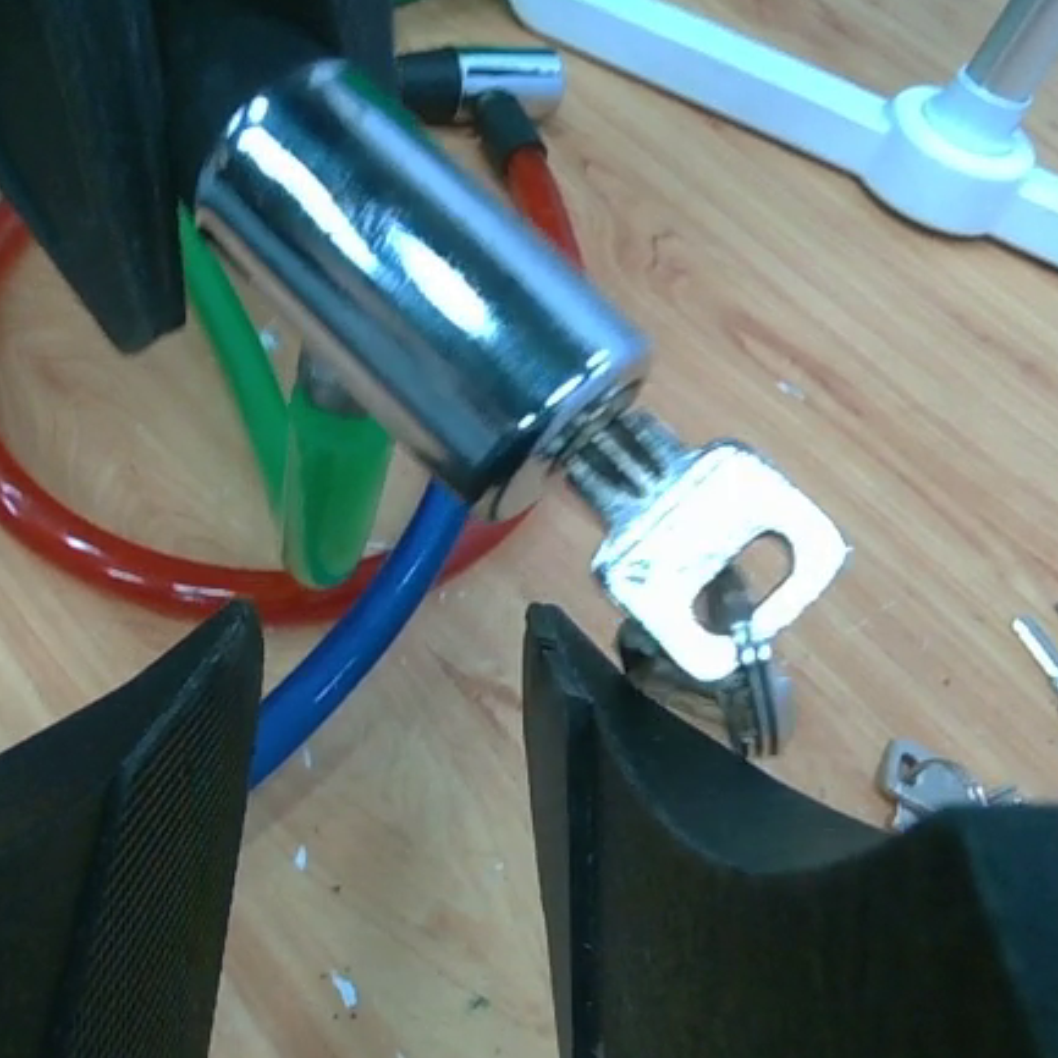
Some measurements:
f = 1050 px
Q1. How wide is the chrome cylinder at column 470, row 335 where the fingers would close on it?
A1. Approximately 2.0 cm.

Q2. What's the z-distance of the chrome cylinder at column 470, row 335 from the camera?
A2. Approximately 8.3 cm.

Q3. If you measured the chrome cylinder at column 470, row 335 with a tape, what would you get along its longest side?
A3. Approximately 4.0 cm.

